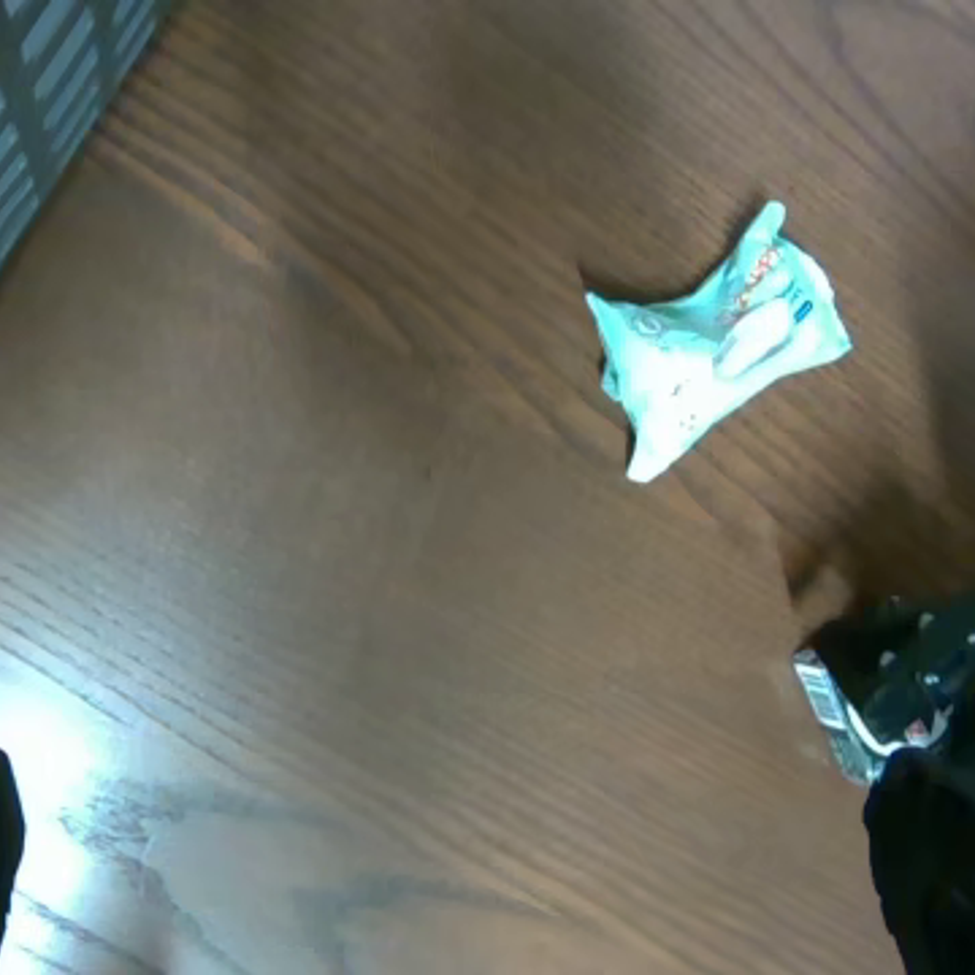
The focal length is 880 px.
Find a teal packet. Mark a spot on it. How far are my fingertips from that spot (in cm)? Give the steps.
Where the fingertips would meet: pixel (429, 801), depth ≈ 9.5 cm
Teal packet: pixel (697, 350), depth ≈ 35.1 cm
Ahead = object depth - fingertip depth = 35.1 - 9.5 = 25.6 cm
Right of the fingertips ≈ 10.4 cm
Down from the fingertips ≈ -8.9 cm
Distance = √(ahead² + right² + down²) = √(25.6² + 10.4² + (-8.9)²) = 29.0 cm
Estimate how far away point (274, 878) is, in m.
0.349
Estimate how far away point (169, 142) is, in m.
0.339
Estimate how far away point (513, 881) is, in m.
0.373
